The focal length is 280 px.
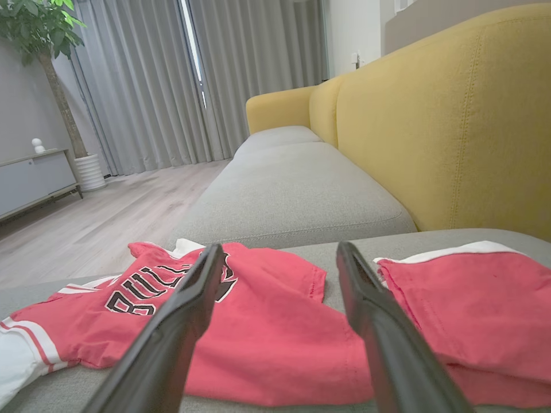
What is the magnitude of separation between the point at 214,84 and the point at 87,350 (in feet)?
11.835

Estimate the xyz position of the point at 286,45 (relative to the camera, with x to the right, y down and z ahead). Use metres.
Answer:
(0.119, -1.807, 3.308)

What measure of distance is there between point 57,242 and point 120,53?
262.6cm

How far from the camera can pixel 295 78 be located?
3411mm

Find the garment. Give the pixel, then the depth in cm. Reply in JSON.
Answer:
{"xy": [252, 321], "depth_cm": 24.2}

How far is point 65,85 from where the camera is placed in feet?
10.515

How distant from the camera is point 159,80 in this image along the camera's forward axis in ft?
11.299

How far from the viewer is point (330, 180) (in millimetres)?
769

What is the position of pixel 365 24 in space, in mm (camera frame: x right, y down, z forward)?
(555, -1115, 1802)

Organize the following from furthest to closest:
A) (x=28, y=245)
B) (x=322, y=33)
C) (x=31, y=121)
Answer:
1. (x=322, y=33)
2. (x=31, y=121)
3. (x=28, y=245)

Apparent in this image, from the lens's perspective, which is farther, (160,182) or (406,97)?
(160,182)

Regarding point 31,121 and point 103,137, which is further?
point 103,137

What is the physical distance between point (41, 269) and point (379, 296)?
179.4 centimetres

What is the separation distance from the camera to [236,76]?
341.7 cm

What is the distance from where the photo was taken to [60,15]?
8.643 feet

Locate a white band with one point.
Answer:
(484, 247)

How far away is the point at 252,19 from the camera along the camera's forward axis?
3.235 meters

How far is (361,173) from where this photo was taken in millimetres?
851

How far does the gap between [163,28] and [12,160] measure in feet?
7.052
